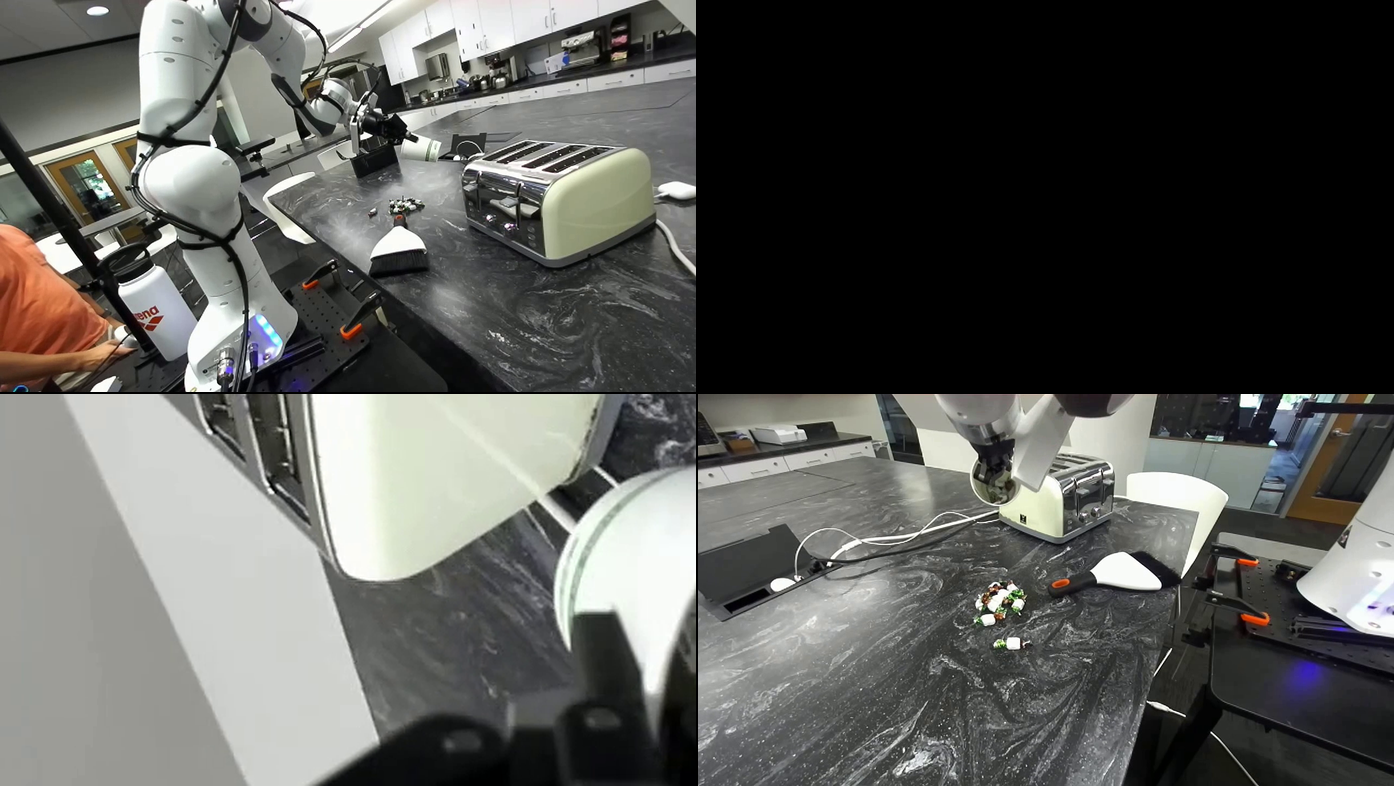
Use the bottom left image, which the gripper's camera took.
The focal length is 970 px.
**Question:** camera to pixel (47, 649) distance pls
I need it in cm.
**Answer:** Roughly 79.7cm.

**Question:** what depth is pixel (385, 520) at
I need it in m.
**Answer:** Roughly 0.421m.

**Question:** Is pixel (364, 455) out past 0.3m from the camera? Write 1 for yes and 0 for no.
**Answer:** 1

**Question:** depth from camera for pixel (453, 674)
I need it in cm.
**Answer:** Roughly 88.4cm.

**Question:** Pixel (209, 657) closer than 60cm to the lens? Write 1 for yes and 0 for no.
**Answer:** 0

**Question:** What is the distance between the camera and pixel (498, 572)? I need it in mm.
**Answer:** Roughly 700mm.

